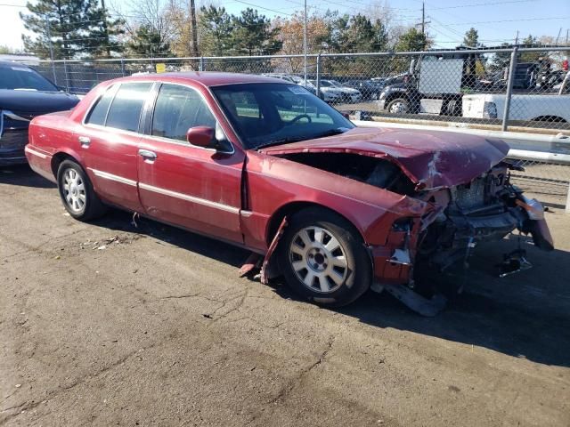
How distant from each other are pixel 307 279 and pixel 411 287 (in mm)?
816

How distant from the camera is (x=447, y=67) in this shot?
14.8 meters

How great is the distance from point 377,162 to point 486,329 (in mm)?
1441

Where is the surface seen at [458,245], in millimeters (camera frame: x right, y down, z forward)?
(1292, 242, 3605)

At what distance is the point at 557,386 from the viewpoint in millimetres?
2811

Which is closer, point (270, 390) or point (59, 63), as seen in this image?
point (270, 390)

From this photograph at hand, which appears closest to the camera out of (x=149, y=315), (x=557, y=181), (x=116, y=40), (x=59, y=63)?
(x=149, y=315)

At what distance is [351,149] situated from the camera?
3.50m

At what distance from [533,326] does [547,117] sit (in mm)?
9006

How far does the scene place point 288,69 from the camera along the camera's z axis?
15023 millimetres

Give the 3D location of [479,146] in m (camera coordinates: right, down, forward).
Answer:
(1.66, -0.57, 4.11)

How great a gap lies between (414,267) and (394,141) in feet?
3.26

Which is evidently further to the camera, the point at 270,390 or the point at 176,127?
the point at 176,127

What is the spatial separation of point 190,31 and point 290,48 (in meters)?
11.7

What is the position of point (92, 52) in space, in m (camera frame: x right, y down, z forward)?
(-14.57, -12.15, 36.53)

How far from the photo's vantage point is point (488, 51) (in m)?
7.05

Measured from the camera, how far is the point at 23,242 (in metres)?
5.19

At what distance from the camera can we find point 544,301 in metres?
3.88

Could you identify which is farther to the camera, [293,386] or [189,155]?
[189,155]

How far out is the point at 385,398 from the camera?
8.96 feet

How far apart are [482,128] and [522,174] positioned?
4.07ft

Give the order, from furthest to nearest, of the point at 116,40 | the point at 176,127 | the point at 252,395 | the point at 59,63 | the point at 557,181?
the point at 116,40, the point at 59,63, the point at 557,181, the point at 176,127, the point at 252,395

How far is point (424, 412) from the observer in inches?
103
